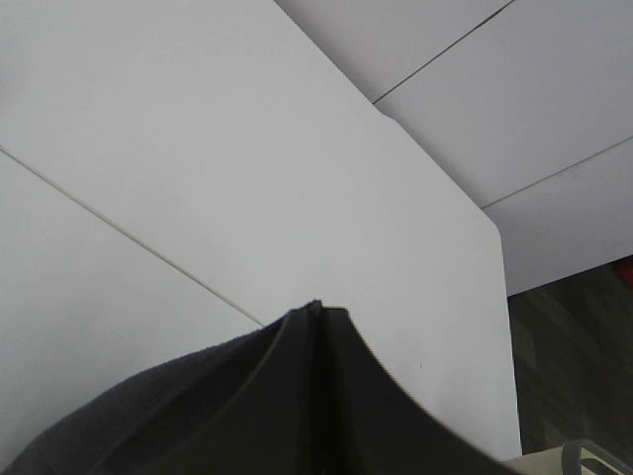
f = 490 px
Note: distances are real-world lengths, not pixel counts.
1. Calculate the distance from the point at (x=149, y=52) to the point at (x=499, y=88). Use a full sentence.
A string stretched from the point at (x=149, y=52) to the point at (x=499, y=88) would measure 66.6cm.
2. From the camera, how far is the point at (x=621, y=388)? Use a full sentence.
In this image, the depth of the point at (x=621, y=388) is roughly 352.5cm.
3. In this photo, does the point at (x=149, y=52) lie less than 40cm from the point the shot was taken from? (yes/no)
No.
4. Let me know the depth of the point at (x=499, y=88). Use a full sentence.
The distance between the lens and the point at (x=499, y=88) is 95.8cm.
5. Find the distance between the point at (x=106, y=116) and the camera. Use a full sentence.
Measured from the camera, the point at (x=106, y=116) is 52.5cm away.
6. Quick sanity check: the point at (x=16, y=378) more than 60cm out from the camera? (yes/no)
No.
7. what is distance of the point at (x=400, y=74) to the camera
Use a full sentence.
Along the camera's viewing axis, the point at (x=400, y=74) is 97.1cm out.
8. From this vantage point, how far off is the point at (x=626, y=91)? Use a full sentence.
The z-distance from the camera to the point at (x=626, y=91) is 91.8cm.
